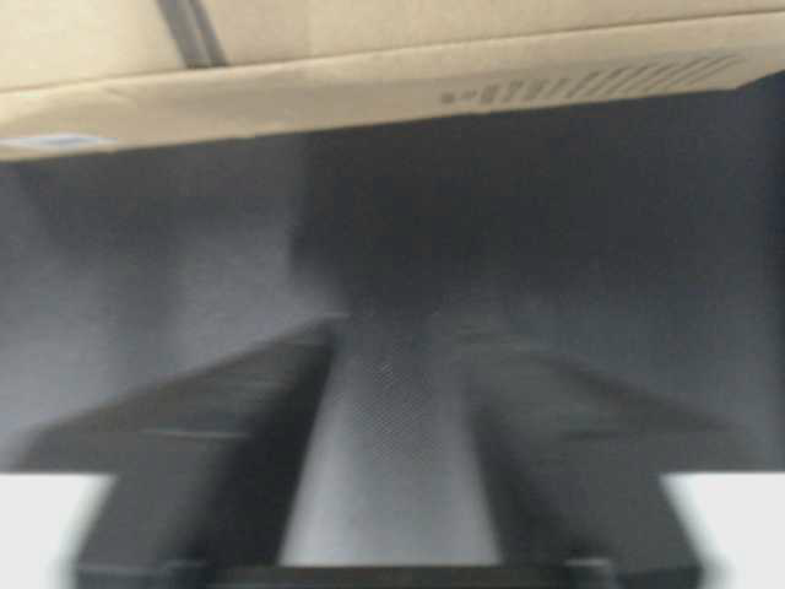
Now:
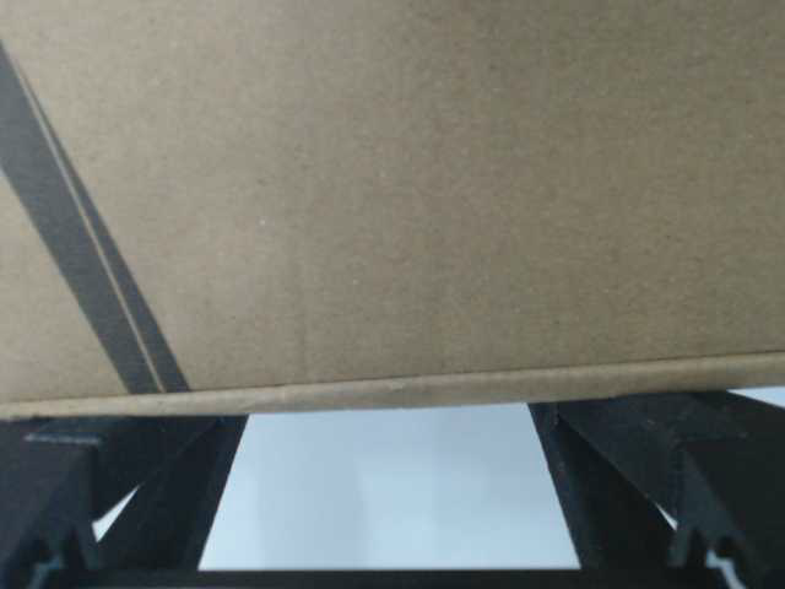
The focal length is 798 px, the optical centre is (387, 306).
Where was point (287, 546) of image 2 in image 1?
out of view
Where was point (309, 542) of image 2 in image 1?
out of view
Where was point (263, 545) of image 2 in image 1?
out of view
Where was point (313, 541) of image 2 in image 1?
out of view
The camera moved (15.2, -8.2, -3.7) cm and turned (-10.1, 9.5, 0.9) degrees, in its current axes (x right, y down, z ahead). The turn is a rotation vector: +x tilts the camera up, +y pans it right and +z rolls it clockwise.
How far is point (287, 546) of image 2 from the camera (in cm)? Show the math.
Same point in image 1: out of view, so can't triangulate
Estimated depth ≈ 27.5 cm
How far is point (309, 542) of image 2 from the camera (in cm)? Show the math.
Same point in image 1: out of view, so can't triangulate
Estimated depth ≈ 27.5 cm
